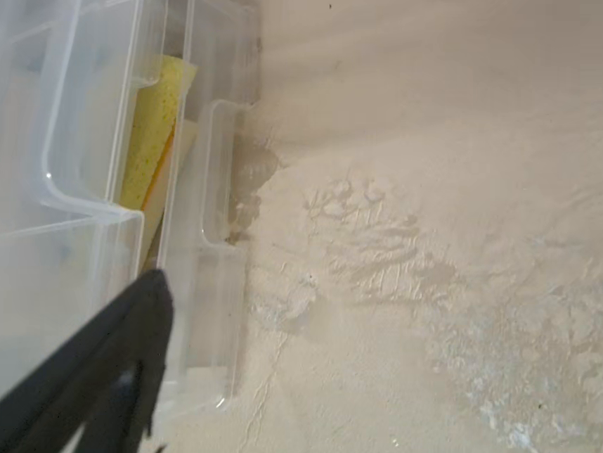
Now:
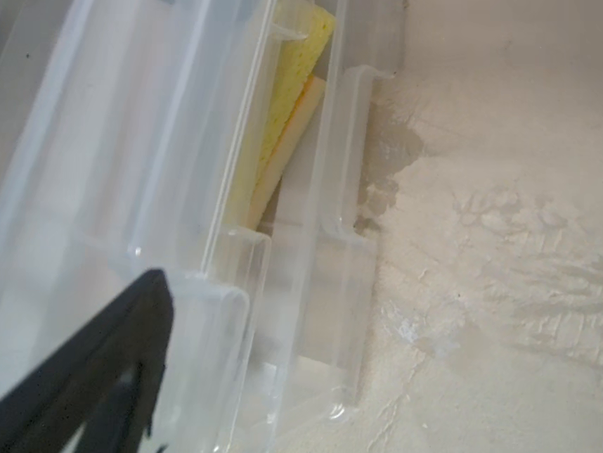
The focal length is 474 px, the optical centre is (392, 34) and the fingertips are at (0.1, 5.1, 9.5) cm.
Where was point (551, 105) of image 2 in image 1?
[369, 106]
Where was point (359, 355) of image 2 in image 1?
[236, 351]
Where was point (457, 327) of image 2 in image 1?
[310, 303]
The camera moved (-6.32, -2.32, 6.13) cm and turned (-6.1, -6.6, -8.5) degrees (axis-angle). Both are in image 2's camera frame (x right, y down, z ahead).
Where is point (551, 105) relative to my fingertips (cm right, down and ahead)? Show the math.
Match in image 1: (369, 106)
Lens distortion: small
Corrected for the turn = (369, 106) rotated by (6.1, 6.6, 8.5) degrees = (417, 55)
Parallax in x = 417 - 551 = -134 px
Pixels from centre = 417 - 392 = 25 px
Depth = (focal length × move right - pixels from centre × move ahead) / parallax = (474 × (-6.32) - 25 × 6.13) / (-134) = (-2995.68 - 153.25) / (-134) = -3148.93 / (-134) = 23.5 cm
Right of the camera ≈ 7.9 cm
Down from the camera ≈ 3.3 cm
From the fingertips = (right, down, depth) - fingertips = (7.9, 3.3, 23.5) - (0.1, 5.1, 9.5) = (7.8, -1.8, 14.0) cm
Would the fingertips close on that exact spot? no
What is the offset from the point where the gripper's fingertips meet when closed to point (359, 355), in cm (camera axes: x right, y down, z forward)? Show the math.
Match in image 1: (236, 351)
Lens distortion: small
Corrected for the turn = (236, 351) rotated by (6.1, 6.6, 8.5) degrees = (265, 254)
Parallax in y = 254 - 355 = -101 px
Pixels from centre = 254 - 34 = 220 px
Depth = (focal length × move down - pixels from centre × move ahead) / parallax = (474 × (-2.32) - 220 × 6.13) / (-101) = (-1099.68 - 1348.6) / (-101) = -2448.28 / (-101) = 24.2 cm
Right of the camera ≈ -1.7 cm
Down from the camera ≈ 15.3 cm
From the fingertips = (right, down, depth) - fingertips = (-1.7, 15.3, 24.2) - (0.1, 5.1, 9.5) = (-1.8, 10.2, 14.7) cm
Would the fingertips close on that exact spot? no
